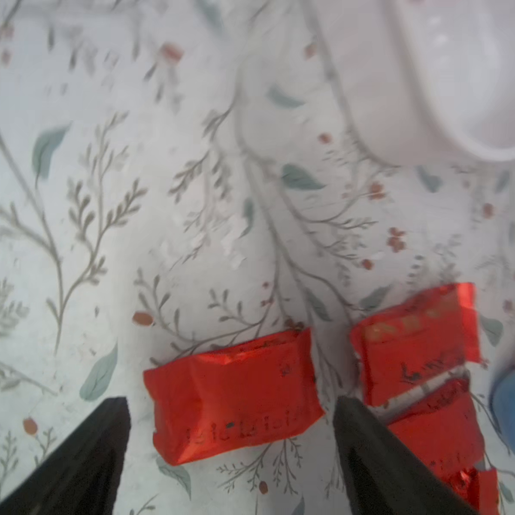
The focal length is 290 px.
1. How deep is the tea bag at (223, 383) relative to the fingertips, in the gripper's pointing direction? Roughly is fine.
5 centimeters.
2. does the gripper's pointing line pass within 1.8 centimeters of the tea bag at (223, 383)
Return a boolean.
False
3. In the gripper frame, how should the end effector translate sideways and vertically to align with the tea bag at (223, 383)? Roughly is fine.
1 centimeter left / 4 centimeters down.
